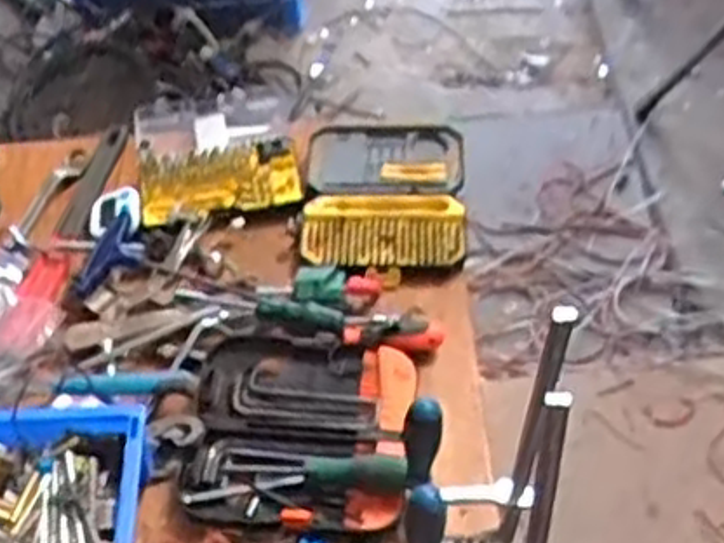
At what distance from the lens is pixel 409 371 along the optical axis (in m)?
1.072

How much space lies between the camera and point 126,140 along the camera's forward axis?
1316 millimetres

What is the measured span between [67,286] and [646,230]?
1.599 metres

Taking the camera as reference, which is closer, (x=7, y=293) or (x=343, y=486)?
(x=343, y=486)

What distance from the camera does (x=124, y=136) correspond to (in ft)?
4.330

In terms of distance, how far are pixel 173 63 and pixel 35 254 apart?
1.736 m

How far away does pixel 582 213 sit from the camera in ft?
7.946

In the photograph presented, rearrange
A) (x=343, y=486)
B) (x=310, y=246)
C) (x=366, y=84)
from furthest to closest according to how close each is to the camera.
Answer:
(x=366, y=84)
(x=310, y=246)
(x=343, y=486)

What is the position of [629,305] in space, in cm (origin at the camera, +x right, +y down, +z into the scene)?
(57.8, 7.3, 223.8)

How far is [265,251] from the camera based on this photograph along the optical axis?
120.7 cm

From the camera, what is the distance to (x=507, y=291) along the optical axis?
224.8 cm

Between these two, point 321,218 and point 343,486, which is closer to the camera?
point 343,486

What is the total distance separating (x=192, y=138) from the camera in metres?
1.350

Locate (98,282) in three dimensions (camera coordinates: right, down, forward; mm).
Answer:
(-292, 12, 1138)

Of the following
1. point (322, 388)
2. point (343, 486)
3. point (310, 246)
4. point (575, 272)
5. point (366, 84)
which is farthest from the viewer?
point (366, 84)

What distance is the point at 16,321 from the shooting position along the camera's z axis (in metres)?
1.114

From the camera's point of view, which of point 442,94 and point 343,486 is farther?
point 442,94

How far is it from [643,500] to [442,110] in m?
1.364

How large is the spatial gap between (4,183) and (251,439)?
1.608 ft

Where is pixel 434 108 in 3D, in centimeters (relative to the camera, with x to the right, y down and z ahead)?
(19.8, -44.5, 282.4)

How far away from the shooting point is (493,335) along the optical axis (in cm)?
216.7

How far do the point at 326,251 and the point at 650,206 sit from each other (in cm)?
149.4

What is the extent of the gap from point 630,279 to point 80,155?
54.42 inches
